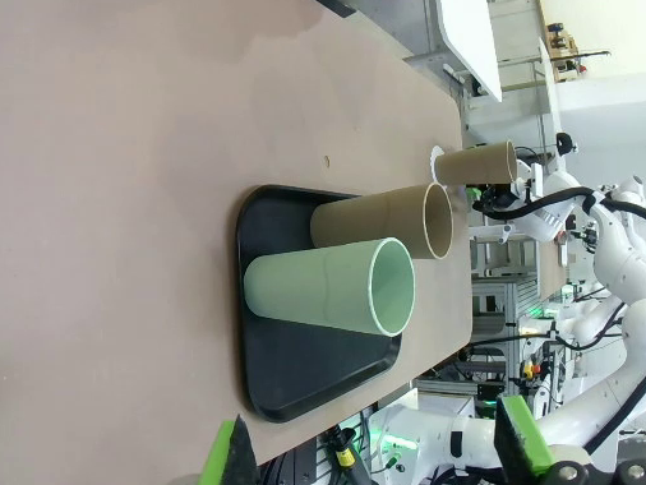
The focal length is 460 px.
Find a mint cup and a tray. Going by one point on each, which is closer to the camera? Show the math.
Mint cup: at (354, 287), depth ~ 37.8 cm
Tray: at (300, 365), depth ~ 53.5 cm
Comparison: 37.8 < 53.5
Closer to the camera: mint cup
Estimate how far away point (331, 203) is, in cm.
57.0
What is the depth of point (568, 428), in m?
0.79
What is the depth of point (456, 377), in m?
2.75
